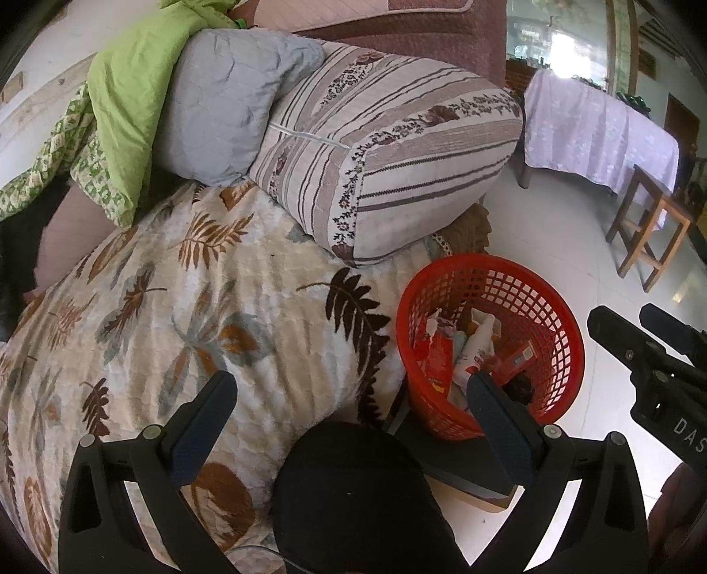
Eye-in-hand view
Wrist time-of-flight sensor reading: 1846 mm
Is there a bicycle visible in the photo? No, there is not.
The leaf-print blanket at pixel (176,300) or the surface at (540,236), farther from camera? the surface at (540,236)
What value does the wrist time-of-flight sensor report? 1846 mm
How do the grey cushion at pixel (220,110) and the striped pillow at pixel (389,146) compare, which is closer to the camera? the striped pillow
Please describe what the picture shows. The picture shows black gripper jaws in front of a sofa with a leaf-patterned cover and cushions, beside a red plastic basket holding assorted items, with a cloth-covered table and a wooden stool in the background.
